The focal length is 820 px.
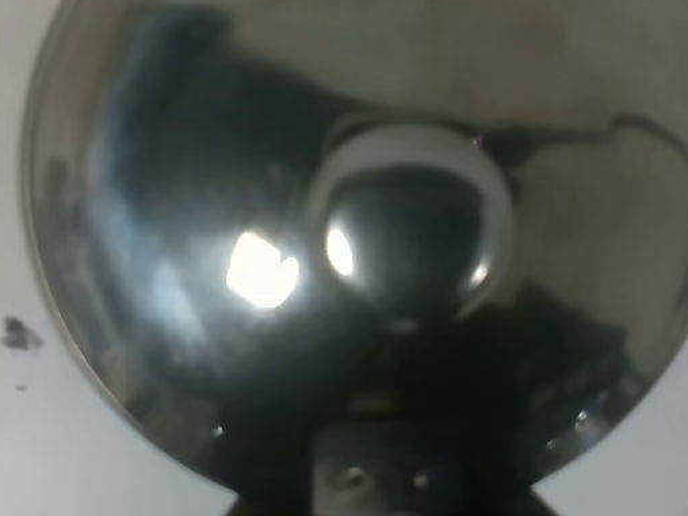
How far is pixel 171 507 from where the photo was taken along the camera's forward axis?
0.24 meters

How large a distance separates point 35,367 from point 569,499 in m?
0.16

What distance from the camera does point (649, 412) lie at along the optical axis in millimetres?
257

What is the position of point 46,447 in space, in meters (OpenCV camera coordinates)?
(-0.084, 0.054, 0.235)

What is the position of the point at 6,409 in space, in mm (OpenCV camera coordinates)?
(-94, 42, 232)

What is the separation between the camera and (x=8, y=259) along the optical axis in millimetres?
225

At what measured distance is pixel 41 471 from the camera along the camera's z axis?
236mm

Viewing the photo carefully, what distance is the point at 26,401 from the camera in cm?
23.2

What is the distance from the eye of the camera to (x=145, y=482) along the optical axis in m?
0.24

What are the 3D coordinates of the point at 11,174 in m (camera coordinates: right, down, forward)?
(-0.088, -0.022, 0.221)

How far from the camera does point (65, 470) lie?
237 mm

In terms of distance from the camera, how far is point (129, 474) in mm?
240

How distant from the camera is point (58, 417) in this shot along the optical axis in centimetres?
23.4
